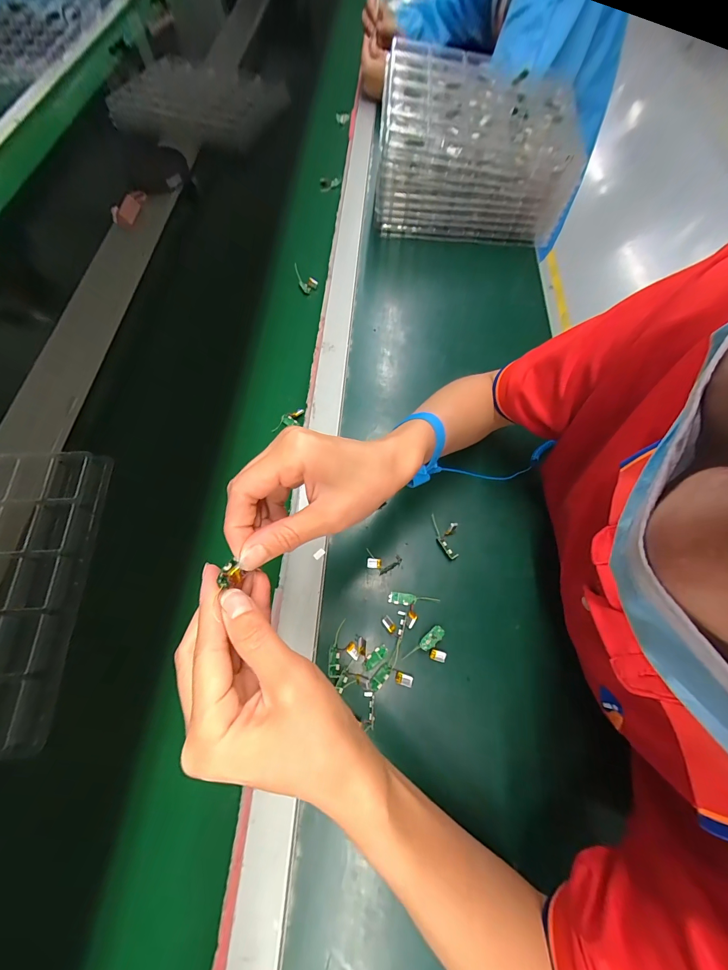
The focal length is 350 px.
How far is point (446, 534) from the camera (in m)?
0.376
